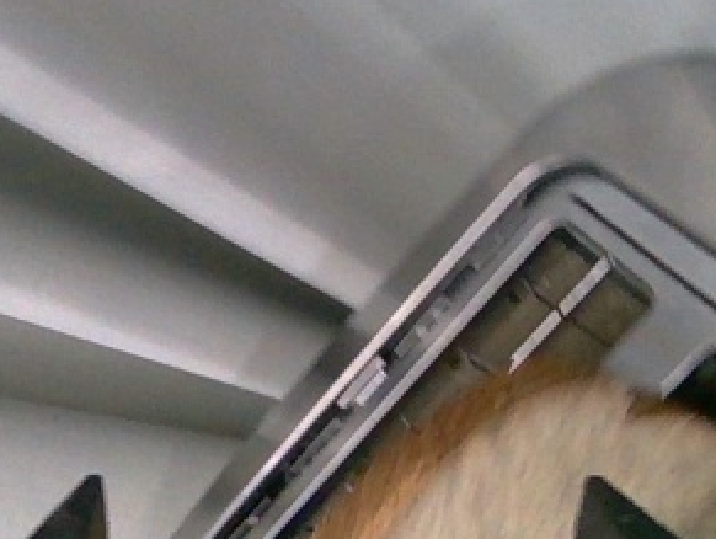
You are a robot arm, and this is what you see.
Which is at less depth: point (530, 439) or point (47, 481)?
Point (530, 439)
Given point (175, 476) and point (370, 500), return the one farther from the camera.
Point (175, 476)
Check which of point (461, 372) and point (655, 412) is farther from the camera.
Point (461, 372)
